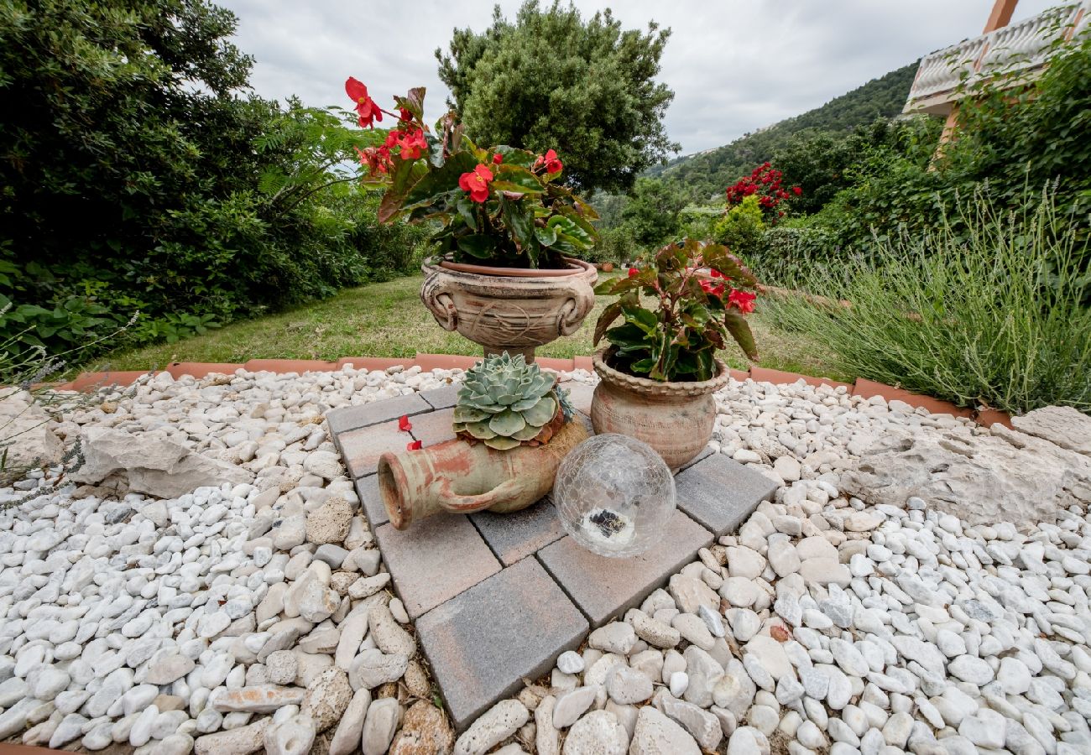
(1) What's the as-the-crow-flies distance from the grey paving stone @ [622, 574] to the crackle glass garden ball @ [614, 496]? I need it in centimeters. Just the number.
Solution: 12.1
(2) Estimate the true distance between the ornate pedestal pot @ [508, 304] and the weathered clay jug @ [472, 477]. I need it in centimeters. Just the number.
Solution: 31.9
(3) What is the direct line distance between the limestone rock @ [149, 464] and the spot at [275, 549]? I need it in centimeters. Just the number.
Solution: 29.3
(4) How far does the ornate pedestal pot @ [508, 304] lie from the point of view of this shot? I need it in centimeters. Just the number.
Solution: 89.5
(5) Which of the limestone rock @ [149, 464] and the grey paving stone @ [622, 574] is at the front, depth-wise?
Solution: grey paving stone
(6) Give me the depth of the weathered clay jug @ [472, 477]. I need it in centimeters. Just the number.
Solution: 77.9
